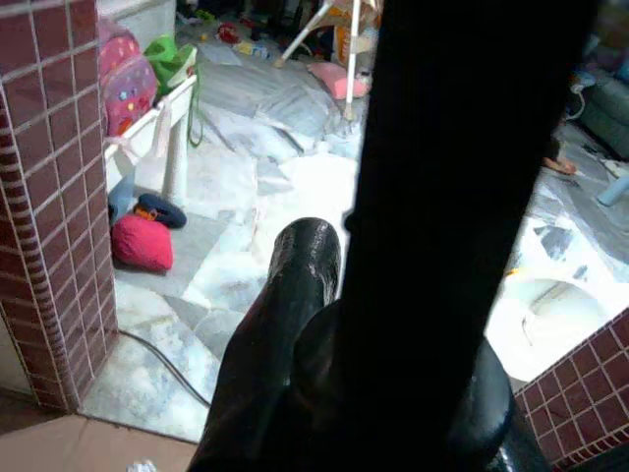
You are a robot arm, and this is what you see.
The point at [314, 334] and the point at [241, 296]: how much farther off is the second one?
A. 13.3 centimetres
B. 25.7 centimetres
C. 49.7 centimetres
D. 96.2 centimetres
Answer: D. 96.2 centimetres
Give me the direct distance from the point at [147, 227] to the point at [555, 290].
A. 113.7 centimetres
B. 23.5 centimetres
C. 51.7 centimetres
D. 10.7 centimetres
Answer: A. 113.7 centimetres
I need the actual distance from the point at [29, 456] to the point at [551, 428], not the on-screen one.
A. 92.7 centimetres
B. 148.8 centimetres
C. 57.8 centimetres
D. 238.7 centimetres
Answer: A. 92.7 centimetres
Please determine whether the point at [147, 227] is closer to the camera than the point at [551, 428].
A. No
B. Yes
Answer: A. No
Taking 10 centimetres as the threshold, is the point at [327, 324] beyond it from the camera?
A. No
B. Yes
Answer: A. No
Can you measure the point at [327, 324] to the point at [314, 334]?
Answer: 0.3 centimetres
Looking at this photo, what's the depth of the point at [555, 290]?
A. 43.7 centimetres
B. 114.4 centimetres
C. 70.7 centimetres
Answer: B. 114.4 centimetres
